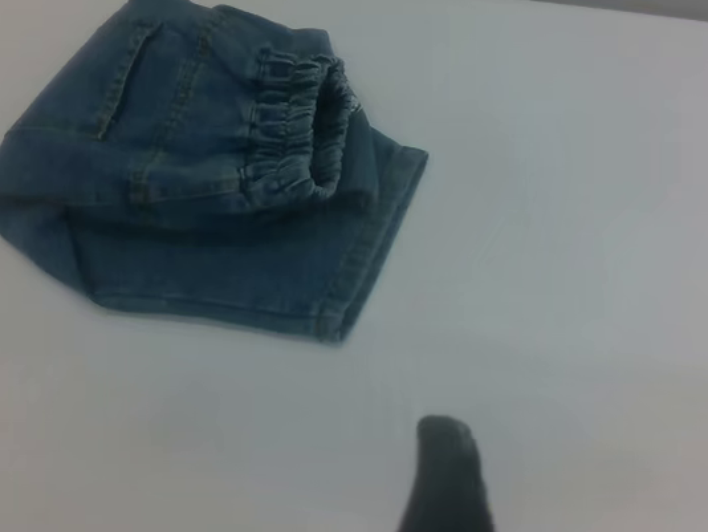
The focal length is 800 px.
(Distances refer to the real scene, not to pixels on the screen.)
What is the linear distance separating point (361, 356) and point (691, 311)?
0.22 metres

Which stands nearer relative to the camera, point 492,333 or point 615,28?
point 492,333

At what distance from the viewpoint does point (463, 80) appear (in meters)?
0.68

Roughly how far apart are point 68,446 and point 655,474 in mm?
341

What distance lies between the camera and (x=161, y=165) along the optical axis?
1.735 feet

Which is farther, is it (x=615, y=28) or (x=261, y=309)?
(x=615, y=28)

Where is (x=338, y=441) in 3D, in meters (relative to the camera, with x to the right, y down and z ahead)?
(-0.009, 0.104, 0.479)

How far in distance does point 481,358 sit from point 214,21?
0.32 meters

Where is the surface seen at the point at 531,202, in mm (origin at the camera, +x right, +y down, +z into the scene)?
(130, -47, 597)

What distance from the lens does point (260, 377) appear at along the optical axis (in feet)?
1.65

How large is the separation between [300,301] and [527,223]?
0.18 metres

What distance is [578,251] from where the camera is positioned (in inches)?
22.45

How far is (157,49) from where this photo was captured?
59.2 centimetres

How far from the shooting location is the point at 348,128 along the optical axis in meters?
0.57

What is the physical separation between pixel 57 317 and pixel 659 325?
39.2 centimetres

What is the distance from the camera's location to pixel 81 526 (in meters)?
0.45

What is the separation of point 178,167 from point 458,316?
20.9 cm

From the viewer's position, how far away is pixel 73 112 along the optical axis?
22.54 inches

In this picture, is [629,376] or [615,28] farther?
[615,28]

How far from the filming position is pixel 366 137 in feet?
1.93

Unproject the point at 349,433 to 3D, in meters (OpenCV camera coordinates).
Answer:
(-0.003, 0.100, 0.482)
